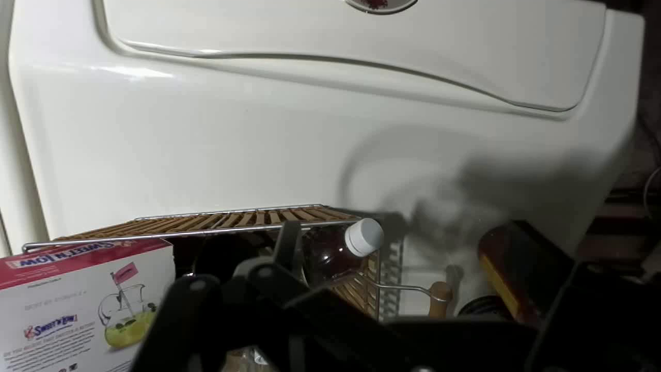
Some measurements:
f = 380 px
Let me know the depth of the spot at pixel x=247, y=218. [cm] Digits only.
40.2

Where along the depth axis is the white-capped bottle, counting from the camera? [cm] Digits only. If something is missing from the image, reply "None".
35.8

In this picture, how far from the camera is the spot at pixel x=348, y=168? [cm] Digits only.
43.6

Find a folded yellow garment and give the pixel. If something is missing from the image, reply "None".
None

